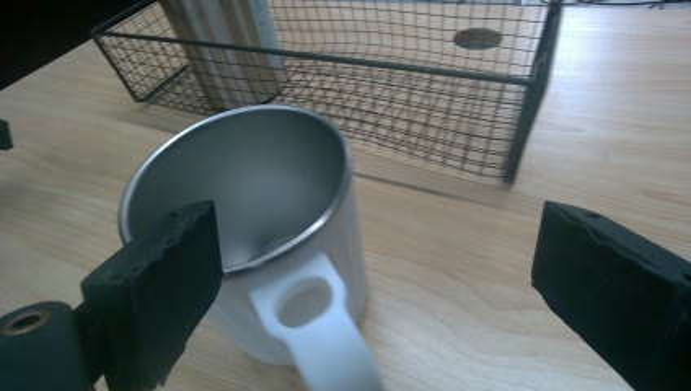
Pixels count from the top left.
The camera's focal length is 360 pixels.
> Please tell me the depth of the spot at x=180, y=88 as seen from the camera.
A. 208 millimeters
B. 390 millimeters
B
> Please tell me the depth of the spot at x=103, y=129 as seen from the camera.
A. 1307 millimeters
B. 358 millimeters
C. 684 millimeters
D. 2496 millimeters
B
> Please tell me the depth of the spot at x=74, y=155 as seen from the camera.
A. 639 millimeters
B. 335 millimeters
B
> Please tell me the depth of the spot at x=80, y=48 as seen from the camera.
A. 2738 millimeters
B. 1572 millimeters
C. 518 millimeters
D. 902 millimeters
C
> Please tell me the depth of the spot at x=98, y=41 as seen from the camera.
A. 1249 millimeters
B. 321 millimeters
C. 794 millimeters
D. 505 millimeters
B
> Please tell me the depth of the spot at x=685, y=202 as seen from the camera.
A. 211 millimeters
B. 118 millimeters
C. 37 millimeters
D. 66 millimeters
A
